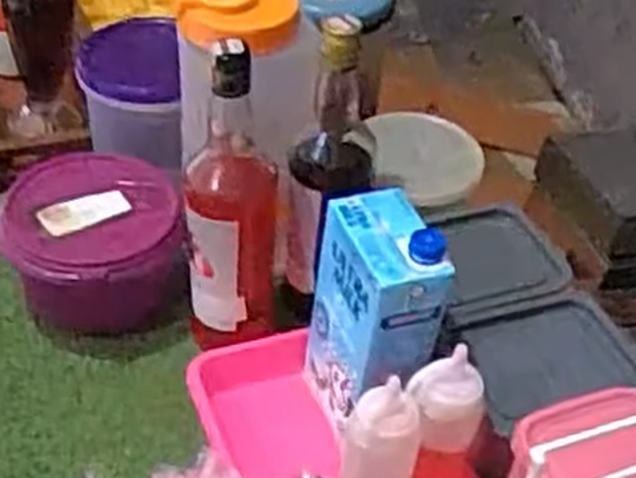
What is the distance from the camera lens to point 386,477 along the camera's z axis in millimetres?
666

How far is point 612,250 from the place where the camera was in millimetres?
2030

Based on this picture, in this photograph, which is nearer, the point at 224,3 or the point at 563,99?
the point at 224,3

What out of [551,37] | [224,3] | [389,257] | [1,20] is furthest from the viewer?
[551,37]

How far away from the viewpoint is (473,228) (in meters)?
0.888

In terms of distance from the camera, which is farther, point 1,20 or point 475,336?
point 1,20

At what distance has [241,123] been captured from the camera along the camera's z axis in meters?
0.817

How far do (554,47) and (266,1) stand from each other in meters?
2.071

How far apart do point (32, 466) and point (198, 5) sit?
37.7cm

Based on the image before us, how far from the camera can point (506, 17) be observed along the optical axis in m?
2.872

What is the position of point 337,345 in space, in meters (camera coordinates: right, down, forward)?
(0.015, 0.082, 0.779)

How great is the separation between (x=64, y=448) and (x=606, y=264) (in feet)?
4.774

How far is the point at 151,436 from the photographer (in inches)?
31.98

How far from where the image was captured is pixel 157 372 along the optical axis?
0.867 metres

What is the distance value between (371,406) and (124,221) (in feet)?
0.994

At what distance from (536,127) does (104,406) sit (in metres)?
2.207

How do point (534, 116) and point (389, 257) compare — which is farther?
point (534, 116)

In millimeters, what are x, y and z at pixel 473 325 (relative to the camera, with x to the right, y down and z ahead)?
(121, 68, 795)

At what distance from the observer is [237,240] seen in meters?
0.812

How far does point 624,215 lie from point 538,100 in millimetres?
894

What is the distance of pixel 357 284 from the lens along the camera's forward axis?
0.726 meters

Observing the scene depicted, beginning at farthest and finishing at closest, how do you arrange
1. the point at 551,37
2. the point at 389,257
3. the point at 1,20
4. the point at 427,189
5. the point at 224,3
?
the point at 551,37 → the point at 1,20 → the point at 427,189 → the point at 224,3 → the point at 389,257

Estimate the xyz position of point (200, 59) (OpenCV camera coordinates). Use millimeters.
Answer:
(-93, -142, 806)
